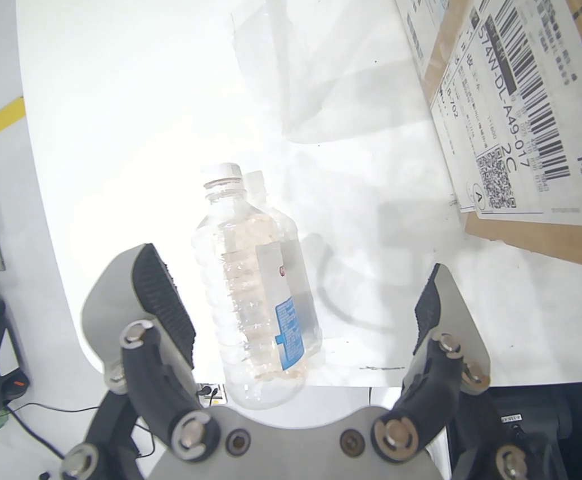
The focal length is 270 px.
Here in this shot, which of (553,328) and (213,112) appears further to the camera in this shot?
(213,112)

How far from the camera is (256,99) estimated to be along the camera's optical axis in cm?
22.5

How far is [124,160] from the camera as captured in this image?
27.0cm

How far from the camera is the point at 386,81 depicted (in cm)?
19.6

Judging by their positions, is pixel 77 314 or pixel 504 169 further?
pixel 77 314

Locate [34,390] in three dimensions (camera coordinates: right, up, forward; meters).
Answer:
(-1.409, -0.818, 1.359)

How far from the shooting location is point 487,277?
0.19 meters

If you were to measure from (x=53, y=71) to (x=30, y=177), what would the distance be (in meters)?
1.30

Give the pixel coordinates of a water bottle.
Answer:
(252, 291)

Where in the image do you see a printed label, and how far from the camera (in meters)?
[522, 94], 0.083 meters

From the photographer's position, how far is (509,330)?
0.19 m

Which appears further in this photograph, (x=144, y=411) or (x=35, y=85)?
(x=35, y=85)

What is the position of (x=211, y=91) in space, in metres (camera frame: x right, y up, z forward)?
(-0.069, 0.128, 0.236)

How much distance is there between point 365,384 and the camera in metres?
0.23

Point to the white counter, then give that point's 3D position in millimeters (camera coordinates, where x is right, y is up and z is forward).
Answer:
(134,94), at (-149, 138, 258)

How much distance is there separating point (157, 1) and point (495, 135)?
299 millimetres

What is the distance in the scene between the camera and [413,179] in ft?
0.65

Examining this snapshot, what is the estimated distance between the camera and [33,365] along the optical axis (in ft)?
4.38

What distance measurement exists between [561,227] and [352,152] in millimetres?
146

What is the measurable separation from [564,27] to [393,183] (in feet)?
0.47
